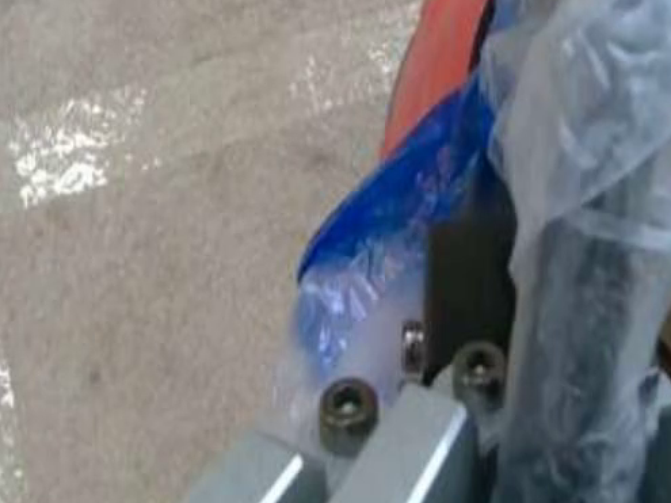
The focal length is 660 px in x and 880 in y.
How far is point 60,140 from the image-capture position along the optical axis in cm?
42.5

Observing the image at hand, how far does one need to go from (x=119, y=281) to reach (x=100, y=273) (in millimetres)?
11

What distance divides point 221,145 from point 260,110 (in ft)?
0.096

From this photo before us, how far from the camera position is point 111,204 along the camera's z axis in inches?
16.71

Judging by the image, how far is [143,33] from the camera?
0.430m

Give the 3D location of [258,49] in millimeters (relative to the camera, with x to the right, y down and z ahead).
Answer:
(-48, -97, 432)

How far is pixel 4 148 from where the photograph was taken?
0.424 m

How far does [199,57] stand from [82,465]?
0.194m

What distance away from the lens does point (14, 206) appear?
16.64 inches

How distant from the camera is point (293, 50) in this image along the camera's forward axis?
0.433 m

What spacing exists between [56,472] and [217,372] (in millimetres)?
97

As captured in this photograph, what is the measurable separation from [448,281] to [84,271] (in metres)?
0.346

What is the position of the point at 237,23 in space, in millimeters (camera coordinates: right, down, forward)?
(-60, -109, 432)

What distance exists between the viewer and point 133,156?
42.6 cm

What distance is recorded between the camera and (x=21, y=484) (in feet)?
1.361

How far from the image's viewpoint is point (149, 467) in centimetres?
41.8

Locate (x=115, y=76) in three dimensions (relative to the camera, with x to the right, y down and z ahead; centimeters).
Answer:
(-13.2, -8.1, 42.8)

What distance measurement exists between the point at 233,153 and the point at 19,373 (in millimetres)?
153
